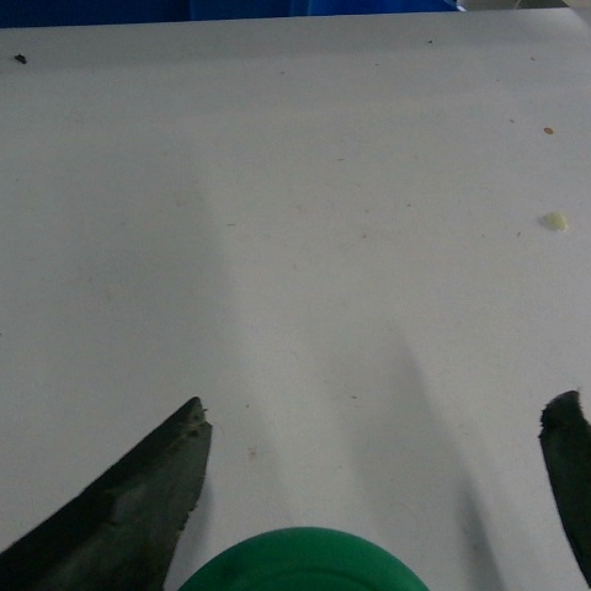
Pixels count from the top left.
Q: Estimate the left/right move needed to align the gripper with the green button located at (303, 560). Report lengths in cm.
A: Left 1.2 centimeters.
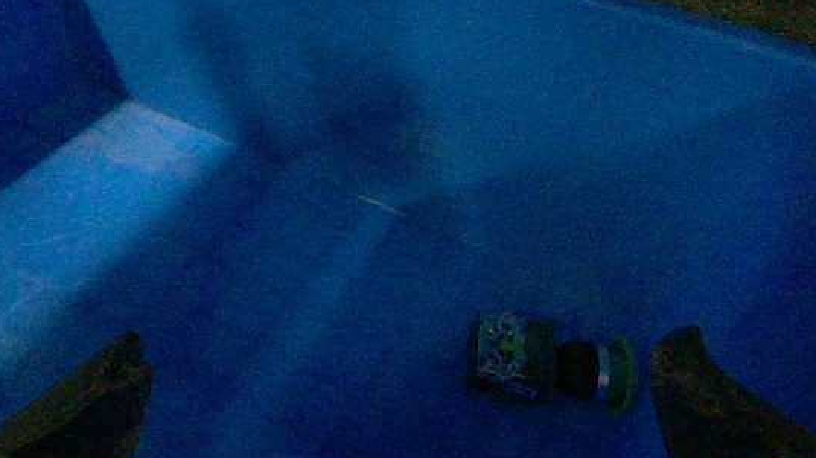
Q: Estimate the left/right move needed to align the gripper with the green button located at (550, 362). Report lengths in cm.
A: Right 8.9 centimeters.
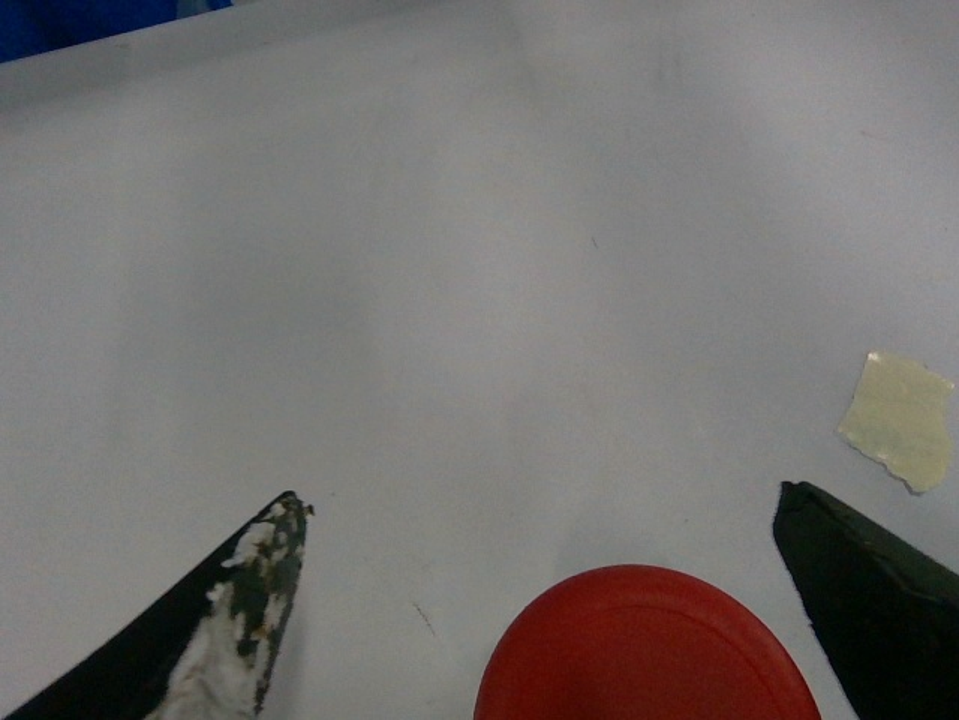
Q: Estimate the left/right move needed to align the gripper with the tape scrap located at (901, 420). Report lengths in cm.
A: Right 9.4 centimeters.
